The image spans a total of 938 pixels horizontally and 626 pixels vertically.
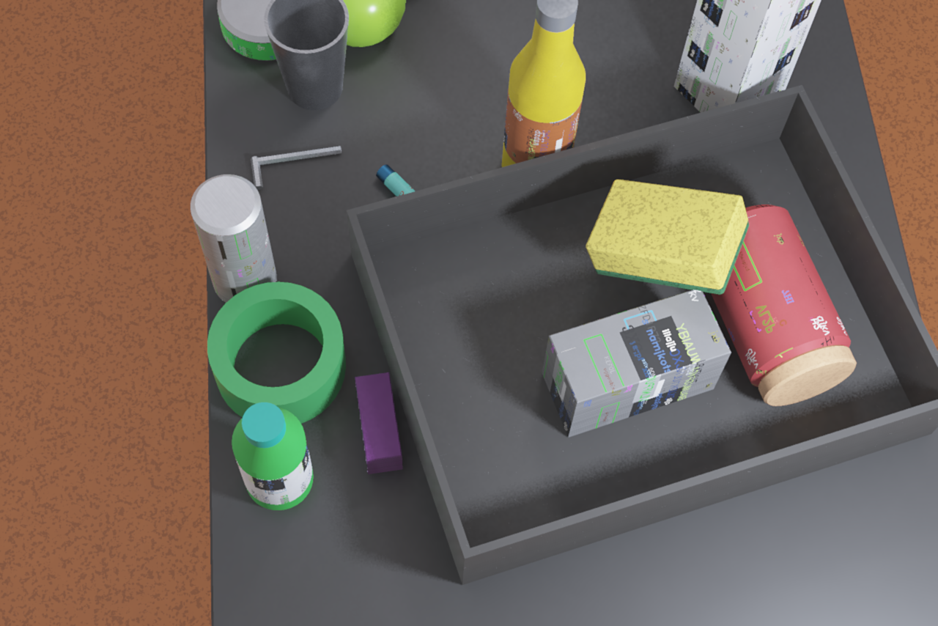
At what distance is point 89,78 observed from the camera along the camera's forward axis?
2319mm

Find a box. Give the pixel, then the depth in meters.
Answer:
(634, 361), 1.096 meters

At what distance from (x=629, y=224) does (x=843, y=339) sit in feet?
0.62

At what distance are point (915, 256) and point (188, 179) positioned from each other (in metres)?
1.14

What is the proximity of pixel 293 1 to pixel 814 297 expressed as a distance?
0.50 metres

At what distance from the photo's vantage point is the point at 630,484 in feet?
3.72

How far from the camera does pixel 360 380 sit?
1.13 metres

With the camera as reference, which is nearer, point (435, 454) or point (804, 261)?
point (435, 454)

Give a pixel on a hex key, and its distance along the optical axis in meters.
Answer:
(286, 157), 1.249 meters

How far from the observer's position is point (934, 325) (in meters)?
2.17

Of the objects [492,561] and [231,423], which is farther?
[231,423]

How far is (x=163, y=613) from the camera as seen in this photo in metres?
1.96

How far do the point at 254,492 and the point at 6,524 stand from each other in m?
1.04

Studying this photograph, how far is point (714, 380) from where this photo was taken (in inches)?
45.24

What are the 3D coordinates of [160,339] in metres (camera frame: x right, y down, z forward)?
(-0.458, 0.040, 2.128)

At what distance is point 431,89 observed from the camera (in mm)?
1290

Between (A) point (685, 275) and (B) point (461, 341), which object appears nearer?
(A) point (685, 275)

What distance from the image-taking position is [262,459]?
3.394 feet

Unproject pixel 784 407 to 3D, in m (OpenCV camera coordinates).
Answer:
(0.256, 0.076, 1.165)
